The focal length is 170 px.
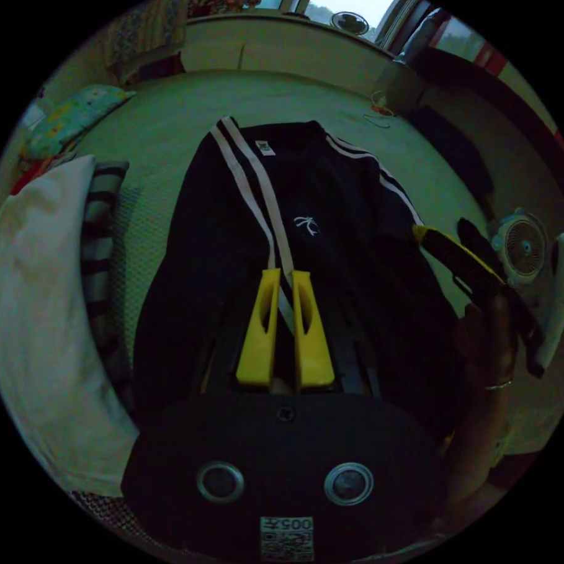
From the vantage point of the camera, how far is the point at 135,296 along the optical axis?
0.583ft

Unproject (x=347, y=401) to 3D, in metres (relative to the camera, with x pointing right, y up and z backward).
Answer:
(0.022, -0.041, -0.049)

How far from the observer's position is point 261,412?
4.7cm

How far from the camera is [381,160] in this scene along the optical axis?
1.267 feet

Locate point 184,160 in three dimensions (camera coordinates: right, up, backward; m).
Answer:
(-0.184, 0.225, -0.250)

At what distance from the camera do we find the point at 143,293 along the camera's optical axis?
18.2cm

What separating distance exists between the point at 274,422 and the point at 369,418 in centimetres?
3.1

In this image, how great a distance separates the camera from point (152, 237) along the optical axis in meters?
0.202

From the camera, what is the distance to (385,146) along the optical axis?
0.440 m

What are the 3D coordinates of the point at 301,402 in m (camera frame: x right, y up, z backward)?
(0.006, -0.040, -0.050)

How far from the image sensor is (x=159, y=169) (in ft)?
0.770

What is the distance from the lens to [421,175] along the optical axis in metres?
0.429

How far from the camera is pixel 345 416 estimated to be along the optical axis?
45 millimetres
